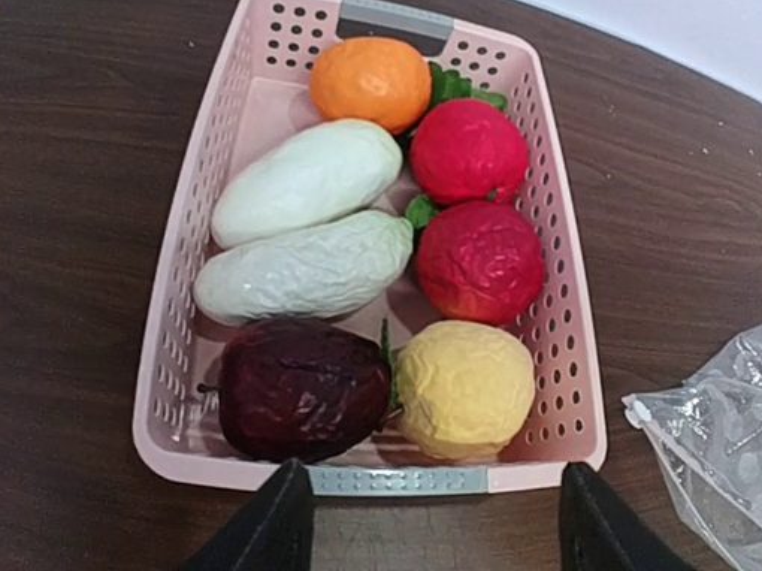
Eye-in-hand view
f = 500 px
Operator: The yellow fruit near x=466, y=372 is the goal; which way does the basket near x=257, y=103 move relative to the camera: farther or closer?
Robot: closer
Operator: Using the basket near x=257, y=103 as the anchor, say whether the yellow fruit near x=466, y=372 is right or left of it in the image.
Robot: right
Operator: Measured from the basket near x=257, y=103, is the yellow fruit near x=466, y=372 up or down in the camera frame?
Robot: down
